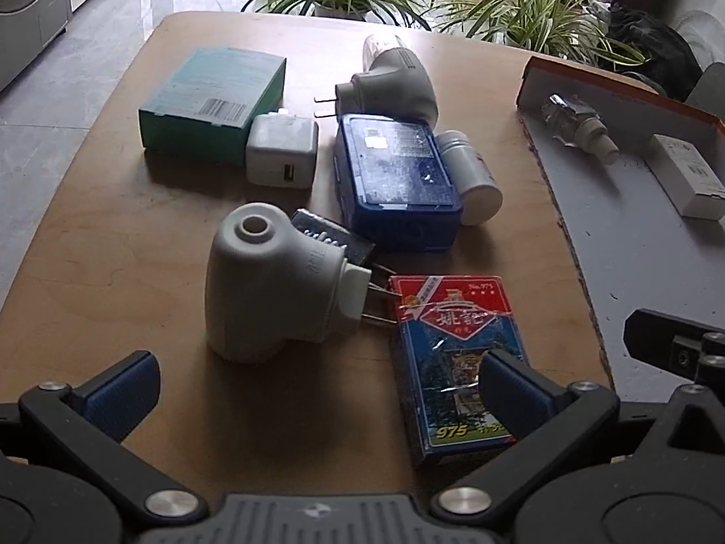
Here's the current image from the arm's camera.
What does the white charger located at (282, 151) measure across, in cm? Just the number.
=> 3.9
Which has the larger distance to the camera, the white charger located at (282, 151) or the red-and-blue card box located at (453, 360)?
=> white charger
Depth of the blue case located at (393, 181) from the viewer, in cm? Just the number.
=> 25.1
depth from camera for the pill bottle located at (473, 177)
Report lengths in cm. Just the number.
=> 26.2
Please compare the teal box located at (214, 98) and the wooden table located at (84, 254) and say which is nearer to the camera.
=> wooden table
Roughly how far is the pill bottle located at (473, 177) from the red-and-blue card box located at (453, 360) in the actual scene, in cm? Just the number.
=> 11.0
